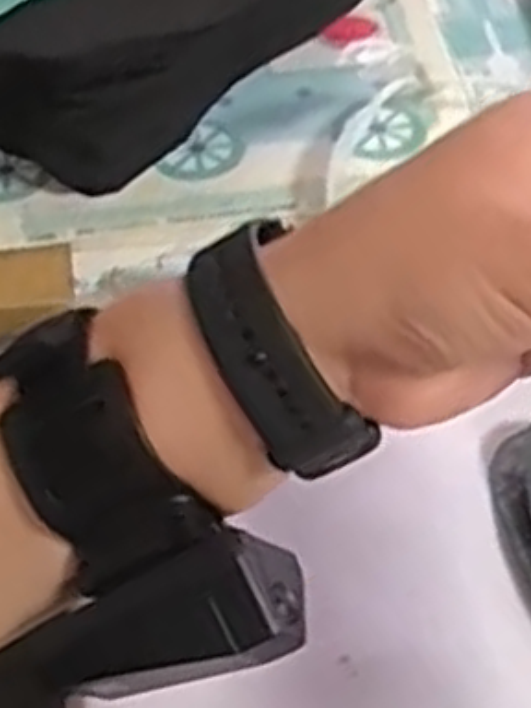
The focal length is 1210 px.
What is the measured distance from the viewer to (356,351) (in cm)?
29.4

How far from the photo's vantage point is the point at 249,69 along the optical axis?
564 millimetres

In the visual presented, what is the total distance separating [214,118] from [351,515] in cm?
23.1

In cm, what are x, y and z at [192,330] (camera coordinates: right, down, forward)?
(-1.8, -0.5, 30.2)

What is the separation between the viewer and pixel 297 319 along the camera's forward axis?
29.3 cm

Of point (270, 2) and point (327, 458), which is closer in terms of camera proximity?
point (327, 458)

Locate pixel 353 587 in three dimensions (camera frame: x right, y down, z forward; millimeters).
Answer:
(29, 76, 392)

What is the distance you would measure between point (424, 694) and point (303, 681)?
0.04m

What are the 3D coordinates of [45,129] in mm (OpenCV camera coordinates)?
(-90, -91, 498)

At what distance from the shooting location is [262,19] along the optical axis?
20.95 inches

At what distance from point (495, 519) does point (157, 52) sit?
0.23 metres

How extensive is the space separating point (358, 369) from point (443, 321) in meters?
0.02

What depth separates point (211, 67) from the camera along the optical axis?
1.734 ft

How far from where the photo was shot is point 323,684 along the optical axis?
0.37 metres

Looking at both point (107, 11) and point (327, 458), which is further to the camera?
point (107, 11)

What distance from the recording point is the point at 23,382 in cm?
30.8

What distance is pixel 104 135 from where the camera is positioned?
498 millimetres

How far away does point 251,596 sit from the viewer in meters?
0.29

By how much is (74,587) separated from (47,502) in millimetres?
29
